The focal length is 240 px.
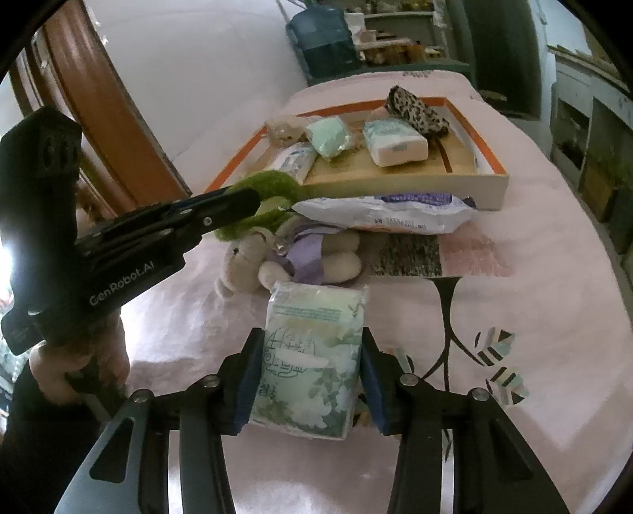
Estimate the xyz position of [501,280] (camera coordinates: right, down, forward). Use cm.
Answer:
(11.9, 0.7, 12.1)

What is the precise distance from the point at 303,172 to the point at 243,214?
12.4cm

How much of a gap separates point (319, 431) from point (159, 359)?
149mm

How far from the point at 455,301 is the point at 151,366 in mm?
230

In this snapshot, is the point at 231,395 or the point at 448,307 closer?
the point at 231,395

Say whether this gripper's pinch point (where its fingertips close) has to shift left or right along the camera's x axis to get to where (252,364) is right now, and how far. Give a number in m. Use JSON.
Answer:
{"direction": "left", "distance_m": 0.025}

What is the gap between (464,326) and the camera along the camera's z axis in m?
0.115

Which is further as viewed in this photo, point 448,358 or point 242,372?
point 448,358

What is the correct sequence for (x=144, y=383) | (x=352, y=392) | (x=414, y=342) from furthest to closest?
(x=144, y=383), (x=414, y=342), (x=352, y=392)

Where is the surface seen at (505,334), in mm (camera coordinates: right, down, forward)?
(109, 36, 102)

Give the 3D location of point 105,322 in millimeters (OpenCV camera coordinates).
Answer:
(-117, 30, 100)

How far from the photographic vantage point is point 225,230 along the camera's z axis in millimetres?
156

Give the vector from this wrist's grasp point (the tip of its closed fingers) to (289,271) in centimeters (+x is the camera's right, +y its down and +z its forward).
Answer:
(-1.5, -3.6, 1.8)

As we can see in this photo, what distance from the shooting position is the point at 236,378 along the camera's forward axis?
0.079 meters

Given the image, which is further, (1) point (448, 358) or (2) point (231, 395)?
(1) point (448, 358)

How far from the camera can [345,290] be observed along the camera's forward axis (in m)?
0.117

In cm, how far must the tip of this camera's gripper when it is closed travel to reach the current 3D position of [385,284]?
5.6

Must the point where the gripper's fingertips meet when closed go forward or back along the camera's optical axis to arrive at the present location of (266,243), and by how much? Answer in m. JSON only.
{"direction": "forward", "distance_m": 0.030}

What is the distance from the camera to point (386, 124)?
211 millimetres

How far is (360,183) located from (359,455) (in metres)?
0.174

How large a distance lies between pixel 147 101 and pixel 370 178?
0.361m

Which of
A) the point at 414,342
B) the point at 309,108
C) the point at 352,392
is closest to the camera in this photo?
the point at 352,392

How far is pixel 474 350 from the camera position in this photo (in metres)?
0.105

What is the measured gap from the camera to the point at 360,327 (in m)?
0.106

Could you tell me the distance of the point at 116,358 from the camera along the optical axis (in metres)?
0.111

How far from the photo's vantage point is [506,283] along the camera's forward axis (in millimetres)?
118

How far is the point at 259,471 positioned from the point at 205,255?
19.6 centimetres
